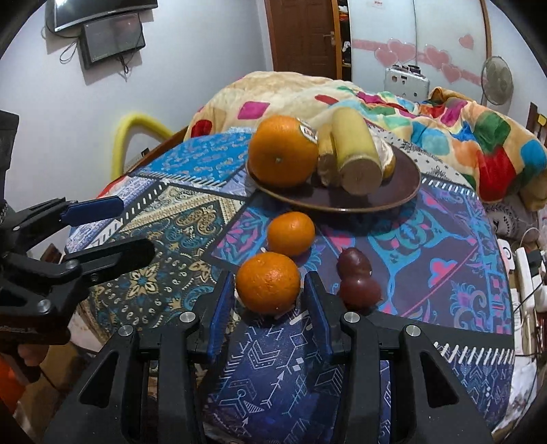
Which one is farther, camera-wise: the spot at pixel (154, 80) or the spot at pixel (156, 245)?

the spot at pixel (154, 80)

Kindly provide the distance between the spot at pixel (284, 56) and the plate @ (403, 191). I need it in inches.

110.3 inches

What's the range from the camera to the plate @ (403, 191) in inches?

6.6 inches

Where along the depth axis is the spot at pixel (212, 324), counting from the camera in inches?

2.9 inches

In this image, which is closer: the spot at pixel (274, 140) or the spot at pixel (122, 319)?

the spot at pixel (122, 319)

I'd like the distance from the camera to the spot at pixel (284, 56). I need it in inches.

79.3 inches

What's the depth of the spot at pixel (359, 245) in this frame in inches?

5.9 inches

